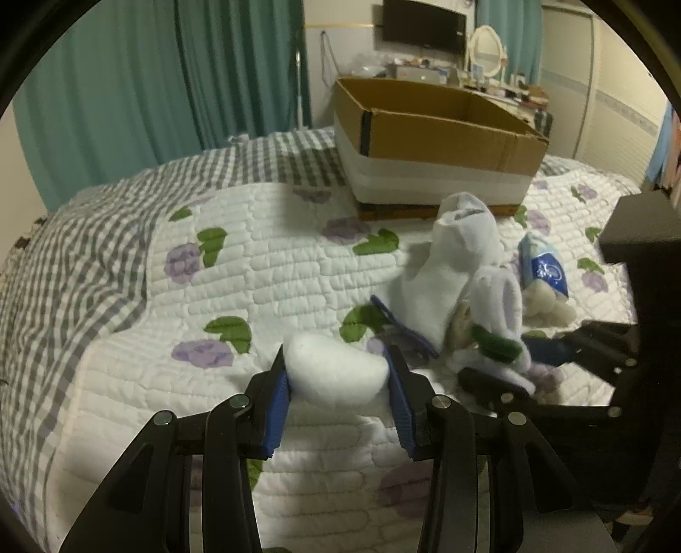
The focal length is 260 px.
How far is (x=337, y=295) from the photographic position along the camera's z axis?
19.7 centimetres

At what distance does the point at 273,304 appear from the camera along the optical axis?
19.5cm

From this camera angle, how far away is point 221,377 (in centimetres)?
14.8

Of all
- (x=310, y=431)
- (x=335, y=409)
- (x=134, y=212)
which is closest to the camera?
(x=335, y=409)

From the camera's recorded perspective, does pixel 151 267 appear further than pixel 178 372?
Yes

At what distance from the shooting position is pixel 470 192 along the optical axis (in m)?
0.22

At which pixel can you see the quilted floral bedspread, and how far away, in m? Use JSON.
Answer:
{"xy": [255, 263], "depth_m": 0.209}

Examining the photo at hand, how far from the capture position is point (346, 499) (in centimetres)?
10.4

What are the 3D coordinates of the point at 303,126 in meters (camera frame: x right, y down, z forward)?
(-0.258, -1.190, 1.689)

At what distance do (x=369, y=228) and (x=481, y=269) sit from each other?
113 mm

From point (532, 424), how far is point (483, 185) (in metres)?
0.23

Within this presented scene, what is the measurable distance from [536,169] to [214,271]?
343 mm

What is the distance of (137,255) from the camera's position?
225mm

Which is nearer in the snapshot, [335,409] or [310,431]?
[335,409]

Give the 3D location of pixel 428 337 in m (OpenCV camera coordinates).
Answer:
(0.058, 0.032, 0.160)

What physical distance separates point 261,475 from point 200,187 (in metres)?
0.33

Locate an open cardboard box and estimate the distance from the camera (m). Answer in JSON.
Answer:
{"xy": [438, 141], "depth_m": 0.176}

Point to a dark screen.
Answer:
(423,23)

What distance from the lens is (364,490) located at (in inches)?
4.22

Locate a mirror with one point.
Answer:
[484,47]

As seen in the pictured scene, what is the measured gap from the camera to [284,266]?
0.21 meters

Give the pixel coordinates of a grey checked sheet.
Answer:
[76, 255]
